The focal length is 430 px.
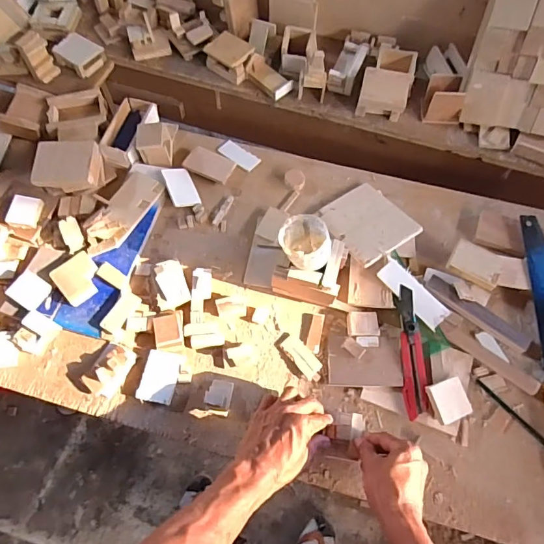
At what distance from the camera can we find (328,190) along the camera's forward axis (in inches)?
30.63

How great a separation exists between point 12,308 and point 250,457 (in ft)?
1.41

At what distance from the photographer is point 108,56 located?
87.1cm

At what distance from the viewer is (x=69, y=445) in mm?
1303

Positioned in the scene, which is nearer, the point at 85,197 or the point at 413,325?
the point at 413,325

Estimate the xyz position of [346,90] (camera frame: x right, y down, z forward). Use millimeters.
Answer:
(141, -343, 820)

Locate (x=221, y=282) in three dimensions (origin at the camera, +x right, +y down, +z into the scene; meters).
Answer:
(-0.081, 0.016, 0.698)

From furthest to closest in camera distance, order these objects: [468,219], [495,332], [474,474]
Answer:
[468,219], [495,332], [474,474]

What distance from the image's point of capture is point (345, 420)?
61.0 cm

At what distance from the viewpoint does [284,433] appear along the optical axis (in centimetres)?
50.7

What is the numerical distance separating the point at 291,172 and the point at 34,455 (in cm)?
116.4

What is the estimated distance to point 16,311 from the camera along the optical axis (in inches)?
25.73

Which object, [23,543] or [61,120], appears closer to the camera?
[61,120]

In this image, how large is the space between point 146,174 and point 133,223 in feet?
0.32

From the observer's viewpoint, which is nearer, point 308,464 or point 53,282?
point 308,464

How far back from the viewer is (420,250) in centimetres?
72.5

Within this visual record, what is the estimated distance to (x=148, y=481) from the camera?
4.183 ft

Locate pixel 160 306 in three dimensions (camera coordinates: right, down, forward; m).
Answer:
(-0.171, 0.052, 0.665)

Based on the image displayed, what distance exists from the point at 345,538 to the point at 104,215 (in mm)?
1084

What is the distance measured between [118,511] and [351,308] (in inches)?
39.79

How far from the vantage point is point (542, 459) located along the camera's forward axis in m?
0.59

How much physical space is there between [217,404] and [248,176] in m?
0.40

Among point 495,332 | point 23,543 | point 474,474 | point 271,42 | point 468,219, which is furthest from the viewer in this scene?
point 23,543
